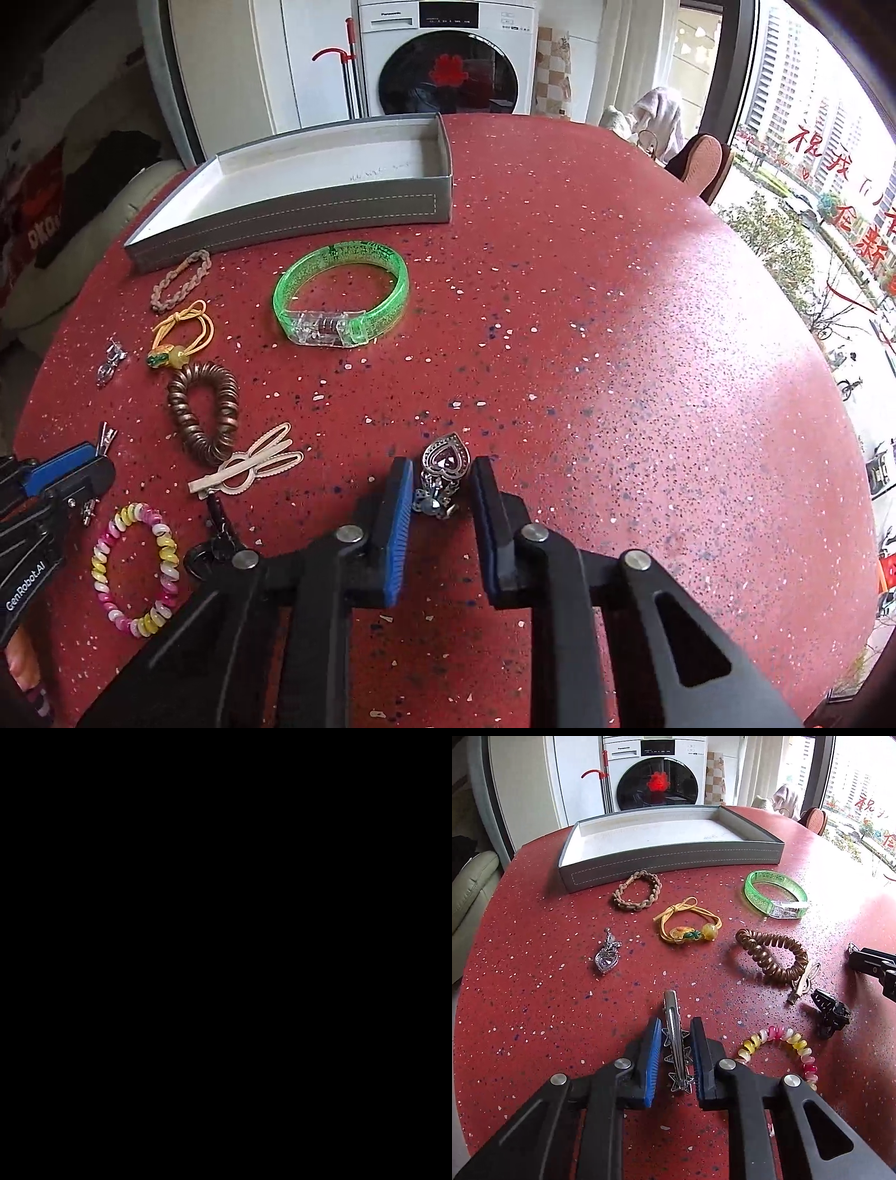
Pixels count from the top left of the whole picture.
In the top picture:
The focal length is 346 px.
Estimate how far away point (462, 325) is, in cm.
17.2
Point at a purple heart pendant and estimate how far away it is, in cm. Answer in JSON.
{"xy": [441, 471], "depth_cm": 12.7}
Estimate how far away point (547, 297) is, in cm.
18.2
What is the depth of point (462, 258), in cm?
20.1
